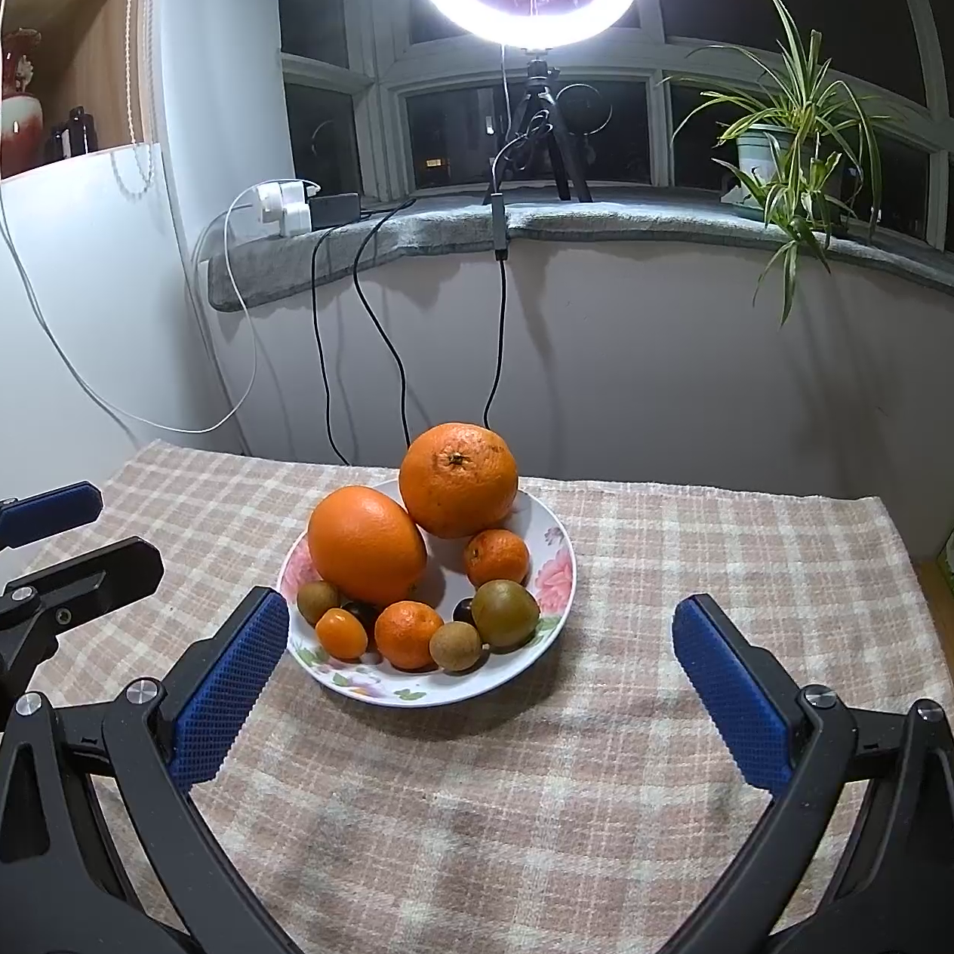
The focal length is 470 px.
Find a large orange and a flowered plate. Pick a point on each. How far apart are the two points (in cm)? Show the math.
Large orange: pixel (459, 481), depth ≈ 26.0 cm
Flowered plate: pixel (375, 682), depth ≈ 21.0 cm
Difference in the image plane ≈ 10.7 cm
Depth difference = 26.0 - 21.0 = 5.0 cm
Distance = √(difference in the image plane² + depth difference²) = √(10.7² + 5.0²) = 11.8 cm
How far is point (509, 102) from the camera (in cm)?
92.6
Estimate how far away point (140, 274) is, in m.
0.451
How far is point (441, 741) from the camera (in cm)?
20.3
